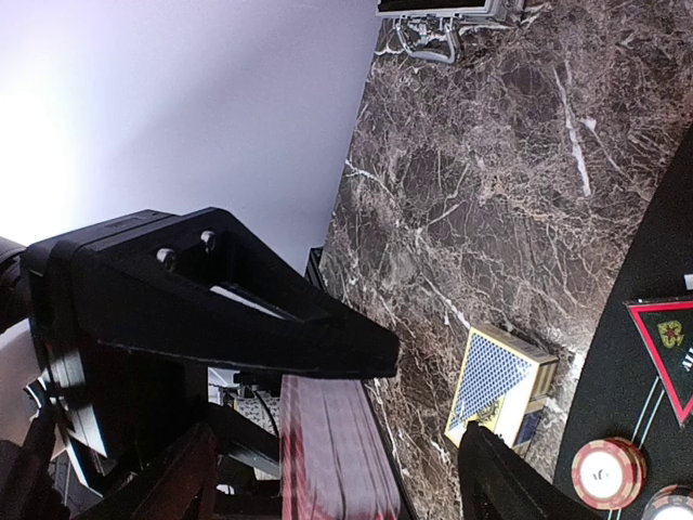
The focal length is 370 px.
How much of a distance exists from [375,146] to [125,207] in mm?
402

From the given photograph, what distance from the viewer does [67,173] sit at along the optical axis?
463 millimetres

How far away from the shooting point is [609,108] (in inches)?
6.02

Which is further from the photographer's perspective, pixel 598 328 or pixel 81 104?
pixel 81 104

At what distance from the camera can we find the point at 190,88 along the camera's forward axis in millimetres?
453

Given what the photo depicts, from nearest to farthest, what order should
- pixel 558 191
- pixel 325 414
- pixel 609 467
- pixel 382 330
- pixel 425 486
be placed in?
pixel 325 414 → pixel 382 330 → pixel 609 467 → pixel 558 191 → pixel 425 486

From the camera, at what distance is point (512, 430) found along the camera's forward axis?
0.630ft

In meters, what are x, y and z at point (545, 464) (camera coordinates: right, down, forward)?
(0.131, 0.127, 0.183)

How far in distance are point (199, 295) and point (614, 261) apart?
19.1 cm

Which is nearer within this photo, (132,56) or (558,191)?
(558,191)

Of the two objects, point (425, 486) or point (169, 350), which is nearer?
point (169, 350)

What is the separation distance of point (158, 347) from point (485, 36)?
0.304 m

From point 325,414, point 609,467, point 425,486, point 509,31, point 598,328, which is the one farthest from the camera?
point 425,486

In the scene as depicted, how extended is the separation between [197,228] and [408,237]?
0.907 feet

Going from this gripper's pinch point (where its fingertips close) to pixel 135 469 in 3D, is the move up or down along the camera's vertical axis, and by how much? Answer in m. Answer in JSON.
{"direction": "down", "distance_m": 0.031}

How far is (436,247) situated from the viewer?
0.313 meters

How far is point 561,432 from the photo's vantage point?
0.577 feet

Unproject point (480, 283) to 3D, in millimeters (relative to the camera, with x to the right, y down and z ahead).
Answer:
(106, 17, 260)

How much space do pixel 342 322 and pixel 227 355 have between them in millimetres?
33

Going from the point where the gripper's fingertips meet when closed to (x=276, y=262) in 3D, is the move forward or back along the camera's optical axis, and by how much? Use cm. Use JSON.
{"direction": "forward", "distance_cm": 2.2}

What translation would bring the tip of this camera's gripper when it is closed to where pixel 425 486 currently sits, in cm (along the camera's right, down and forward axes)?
(8.3, 16.2, 20.6)

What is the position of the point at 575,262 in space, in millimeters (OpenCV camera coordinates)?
(135, 1, 180)

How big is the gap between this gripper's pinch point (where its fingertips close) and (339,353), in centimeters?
3.2

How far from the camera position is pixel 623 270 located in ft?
0.487

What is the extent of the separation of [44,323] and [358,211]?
0.416 meters

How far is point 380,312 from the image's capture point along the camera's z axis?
1.339 ft

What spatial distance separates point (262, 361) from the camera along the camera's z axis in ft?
0.266
